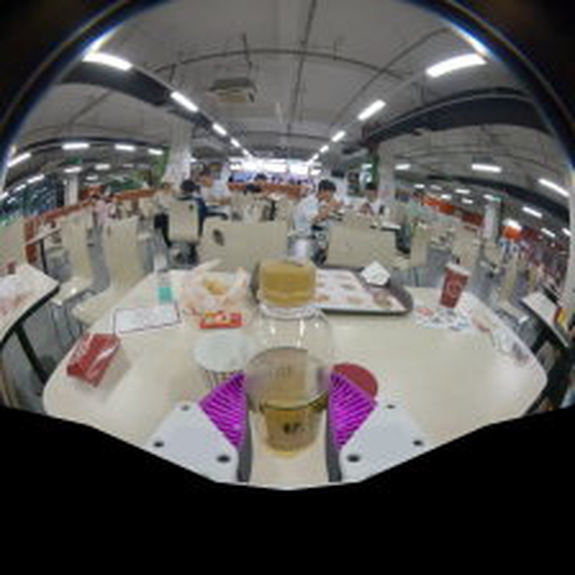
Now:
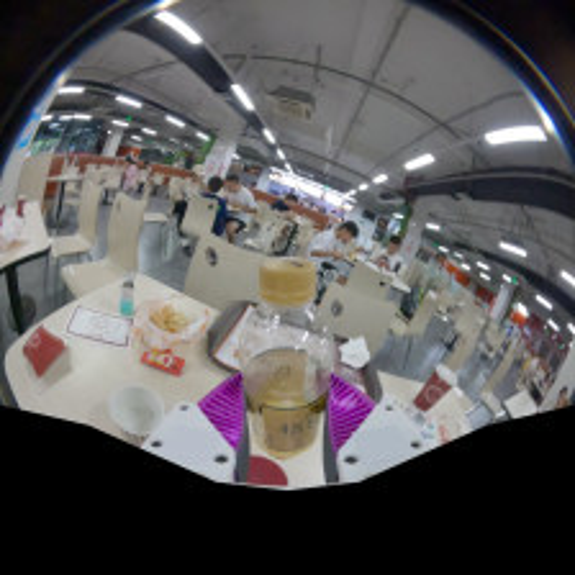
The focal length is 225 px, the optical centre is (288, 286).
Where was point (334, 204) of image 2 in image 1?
[301, 173]
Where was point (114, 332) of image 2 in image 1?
[163, 315]
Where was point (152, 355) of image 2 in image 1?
[209, 318]
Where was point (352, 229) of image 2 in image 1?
[330, 187]
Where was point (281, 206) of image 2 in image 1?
[252, 189]
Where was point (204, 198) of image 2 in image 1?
[182, 202]
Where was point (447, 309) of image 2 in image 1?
[441, 239]
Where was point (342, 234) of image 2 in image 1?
[322, 195]
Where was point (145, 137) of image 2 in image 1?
[100, 174]
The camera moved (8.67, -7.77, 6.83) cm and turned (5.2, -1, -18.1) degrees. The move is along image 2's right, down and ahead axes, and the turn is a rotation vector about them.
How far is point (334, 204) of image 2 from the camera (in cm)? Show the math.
Match in image 1: (301, 173)
Lens distortion: too large to triangulate
Depth by eye ≈ 709.8 cm
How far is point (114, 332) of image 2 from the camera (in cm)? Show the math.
Match in image 1: (163, 315)
Lens distortion: too large to triangulate
Depth by eye ≈ 34.2 cm
